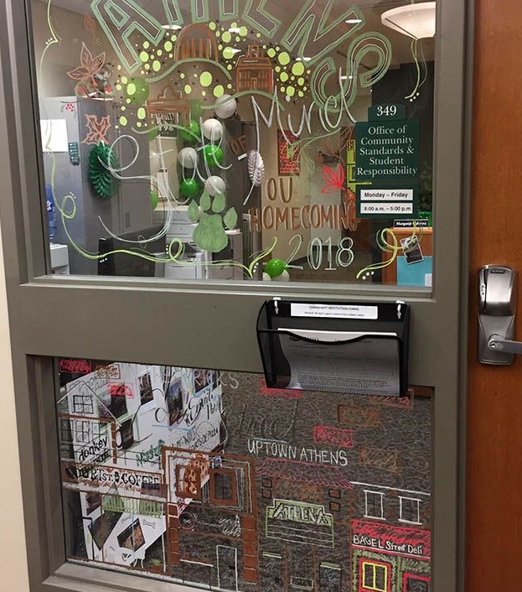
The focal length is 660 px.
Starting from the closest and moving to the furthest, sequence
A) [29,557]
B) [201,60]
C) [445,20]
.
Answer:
[445,20], [201,60], [29,557]

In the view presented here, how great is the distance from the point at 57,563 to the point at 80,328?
0.74m

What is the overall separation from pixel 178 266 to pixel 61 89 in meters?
0.58

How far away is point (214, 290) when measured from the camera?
168cm

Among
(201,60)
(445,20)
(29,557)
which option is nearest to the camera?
(445,20)

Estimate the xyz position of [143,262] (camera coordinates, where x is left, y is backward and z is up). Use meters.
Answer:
(0.32, -1.78, 0.09)

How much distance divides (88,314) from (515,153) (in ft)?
3.79

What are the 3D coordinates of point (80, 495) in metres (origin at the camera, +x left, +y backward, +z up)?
(0.54, -2.00, -0.59)

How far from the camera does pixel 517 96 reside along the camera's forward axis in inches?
54.5

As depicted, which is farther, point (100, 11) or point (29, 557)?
point (29, 557)

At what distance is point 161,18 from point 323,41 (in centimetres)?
43

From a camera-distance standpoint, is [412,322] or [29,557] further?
[29,557]

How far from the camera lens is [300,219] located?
5.28 feet

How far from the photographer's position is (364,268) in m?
1.58

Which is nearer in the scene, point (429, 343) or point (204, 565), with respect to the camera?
point (429, 343)

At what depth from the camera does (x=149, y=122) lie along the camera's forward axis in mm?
1710

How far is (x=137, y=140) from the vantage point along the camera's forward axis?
1.73m

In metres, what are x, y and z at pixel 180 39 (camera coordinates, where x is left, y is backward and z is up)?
(0.20, -1.65, 0.65)

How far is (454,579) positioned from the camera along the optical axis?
5.16ft

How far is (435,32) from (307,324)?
0.72m

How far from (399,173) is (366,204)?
103 millimetres

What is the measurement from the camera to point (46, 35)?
176cm

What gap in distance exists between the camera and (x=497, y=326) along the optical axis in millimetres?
1460
